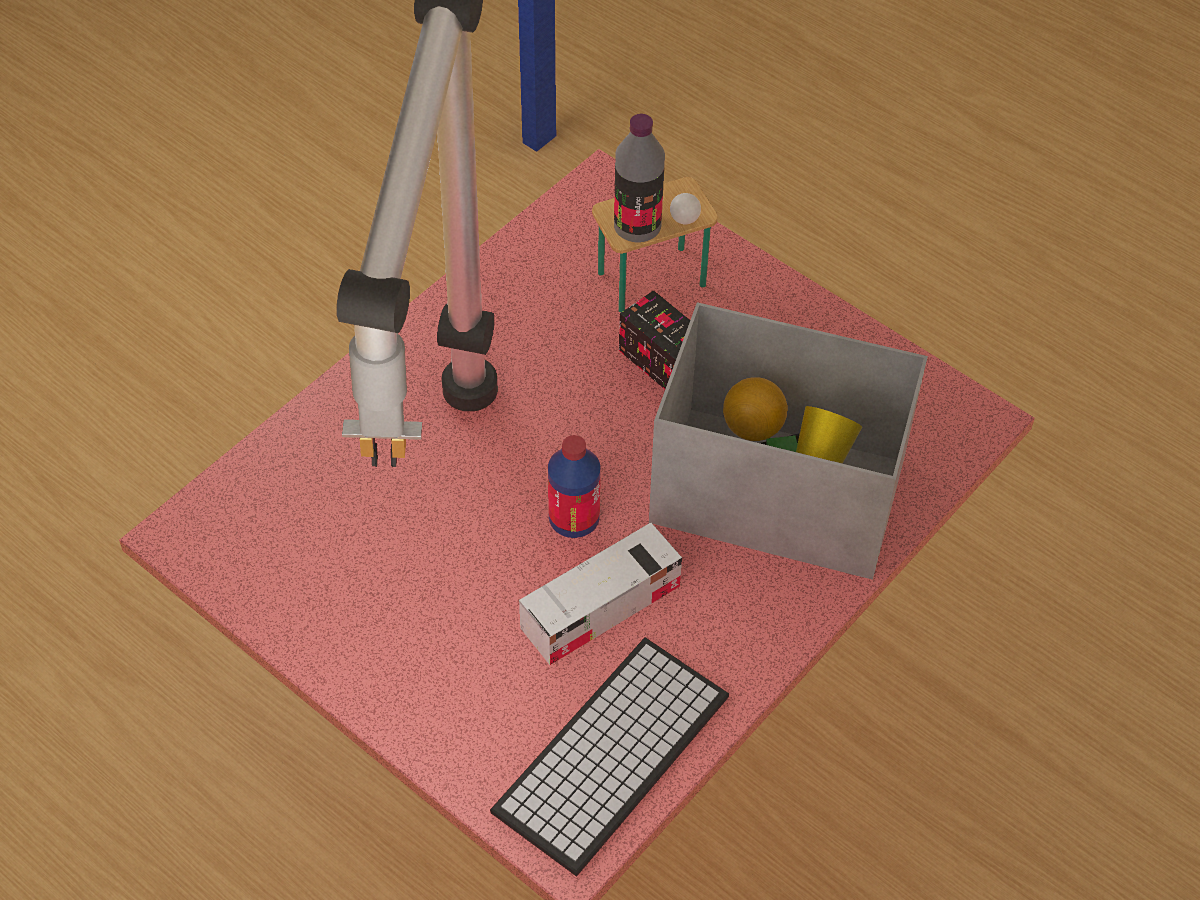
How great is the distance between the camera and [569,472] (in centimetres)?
240.7

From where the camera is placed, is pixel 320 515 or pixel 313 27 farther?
pixel 313 27

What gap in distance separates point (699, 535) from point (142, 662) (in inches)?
46.82

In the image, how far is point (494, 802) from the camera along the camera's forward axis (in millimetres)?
2275

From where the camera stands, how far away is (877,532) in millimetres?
2386

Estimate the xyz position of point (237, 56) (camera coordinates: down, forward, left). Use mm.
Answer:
(-849, 4141, 782)

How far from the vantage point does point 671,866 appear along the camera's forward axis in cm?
302.9

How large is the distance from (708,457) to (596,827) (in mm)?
471

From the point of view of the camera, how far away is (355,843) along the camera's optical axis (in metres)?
3.047

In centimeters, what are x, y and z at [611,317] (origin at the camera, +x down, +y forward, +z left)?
(-18.9, 272.9, -1.6)

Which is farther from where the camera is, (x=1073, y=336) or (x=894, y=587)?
(x=1073, y=336)

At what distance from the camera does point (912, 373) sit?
2434 millimetres

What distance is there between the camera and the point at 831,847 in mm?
3051

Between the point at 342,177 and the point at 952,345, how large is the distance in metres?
1.279

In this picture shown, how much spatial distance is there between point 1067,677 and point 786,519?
1033 mm

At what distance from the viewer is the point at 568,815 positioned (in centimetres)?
224.8

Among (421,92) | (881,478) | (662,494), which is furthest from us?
(662,494)
